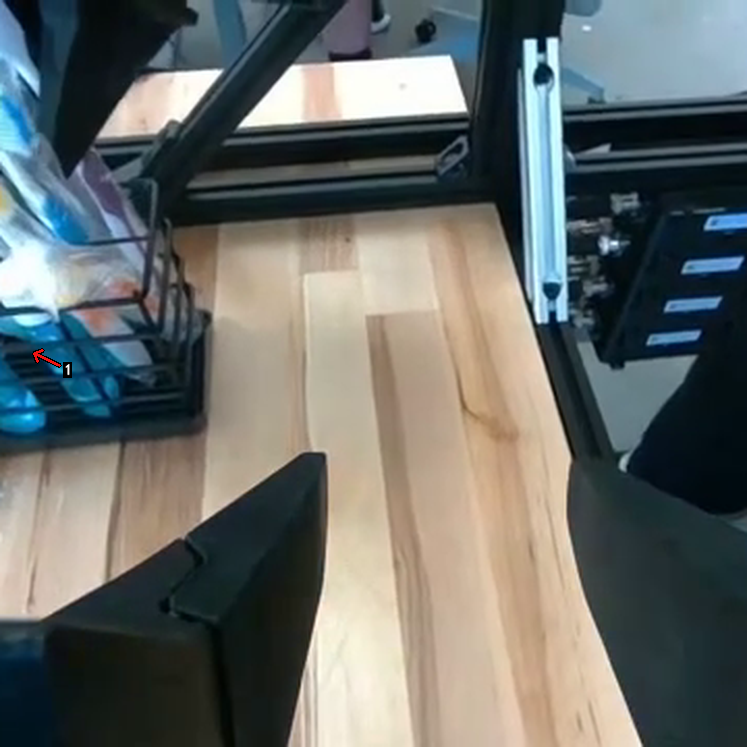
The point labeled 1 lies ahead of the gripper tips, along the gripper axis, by 0.179 meters.
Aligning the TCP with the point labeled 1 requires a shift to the left.
